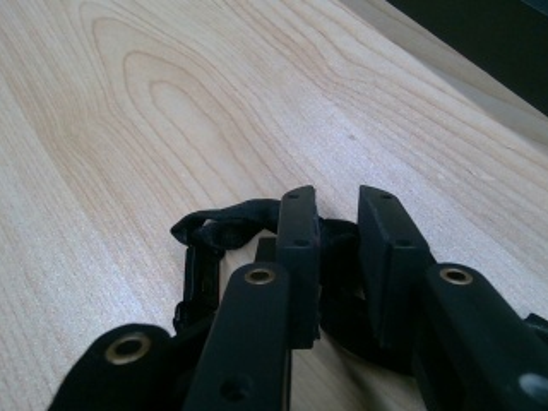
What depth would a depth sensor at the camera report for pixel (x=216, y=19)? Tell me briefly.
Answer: Around 6.3 inches.
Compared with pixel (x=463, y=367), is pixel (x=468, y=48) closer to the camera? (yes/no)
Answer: no
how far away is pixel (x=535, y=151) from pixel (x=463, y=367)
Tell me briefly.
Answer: ~3.8 inches
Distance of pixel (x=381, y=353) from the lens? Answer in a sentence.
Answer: It's roughly 3.5 inches from the lens.
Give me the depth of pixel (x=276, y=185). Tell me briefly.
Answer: Roughly 4.8 inches.
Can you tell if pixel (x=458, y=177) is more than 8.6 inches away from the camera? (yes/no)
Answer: no
